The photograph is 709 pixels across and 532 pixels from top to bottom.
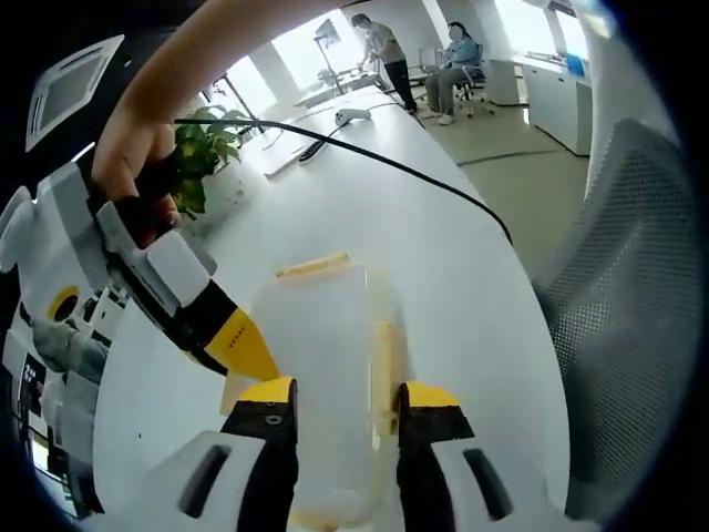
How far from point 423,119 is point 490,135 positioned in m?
1.06

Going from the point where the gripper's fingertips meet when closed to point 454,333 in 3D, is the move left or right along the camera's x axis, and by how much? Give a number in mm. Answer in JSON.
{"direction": "right", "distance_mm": 89}

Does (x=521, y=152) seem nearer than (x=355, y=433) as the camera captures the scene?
No

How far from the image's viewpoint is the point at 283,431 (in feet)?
0.21

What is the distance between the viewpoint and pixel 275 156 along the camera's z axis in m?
0.75

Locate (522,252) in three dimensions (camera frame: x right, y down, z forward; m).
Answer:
(0.910, -0.118, 1.013)

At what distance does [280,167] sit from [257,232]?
302 millimetres

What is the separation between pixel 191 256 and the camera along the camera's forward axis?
0.283 ft

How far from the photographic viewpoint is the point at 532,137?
5.023 ft

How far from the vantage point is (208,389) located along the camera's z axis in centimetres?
23.7

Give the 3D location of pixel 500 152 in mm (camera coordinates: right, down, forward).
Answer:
(1298, -1068, 1553)

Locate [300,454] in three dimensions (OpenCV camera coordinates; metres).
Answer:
(-0.045, 0.158, 0.157)

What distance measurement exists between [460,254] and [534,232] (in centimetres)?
125.9

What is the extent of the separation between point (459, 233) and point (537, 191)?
1.59m

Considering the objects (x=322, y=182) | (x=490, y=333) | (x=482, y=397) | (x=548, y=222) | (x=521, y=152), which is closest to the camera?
(x=482, y=397)

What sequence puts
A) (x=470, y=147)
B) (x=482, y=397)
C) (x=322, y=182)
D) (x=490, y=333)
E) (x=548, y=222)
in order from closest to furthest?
(x=482, y=397)
(x=490, y=333)
(x=322, y=182)
(x=548, y=222)
(x=470, y=147)

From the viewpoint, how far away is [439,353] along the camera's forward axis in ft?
0.57

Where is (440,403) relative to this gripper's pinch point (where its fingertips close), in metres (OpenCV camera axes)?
(0.039, 0.003, -0.042)

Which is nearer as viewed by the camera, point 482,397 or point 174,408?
point 482,397

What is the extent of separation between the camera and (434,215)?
26.9 centimetres

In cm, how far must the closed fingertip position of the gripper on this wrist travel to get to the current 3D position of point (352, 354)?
7.3

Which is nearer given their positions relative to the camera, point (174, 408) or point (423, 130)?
point (174, 408)

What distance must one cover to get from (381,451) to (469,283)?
0.544 ft

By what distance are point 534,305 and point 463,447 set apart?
169 mm

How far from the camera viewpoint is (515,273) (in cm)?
18.6

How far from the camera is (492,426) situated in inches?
4.81

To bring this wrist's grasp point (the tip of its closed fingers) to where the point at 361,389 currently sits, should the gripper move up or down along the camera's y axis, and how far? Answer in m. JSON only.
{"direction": "down", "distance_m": 0.042}
